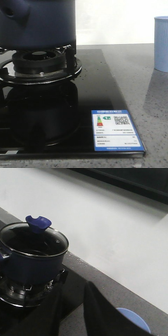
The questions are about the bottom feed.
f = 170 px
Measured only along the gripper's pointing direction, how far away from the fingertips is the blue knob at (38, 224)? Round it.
0.29 meters.
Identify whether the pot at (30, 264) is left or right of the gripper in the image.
It's left for the pot at (30, 264).
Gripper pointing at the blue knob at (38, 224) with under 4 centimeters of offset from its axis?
nope
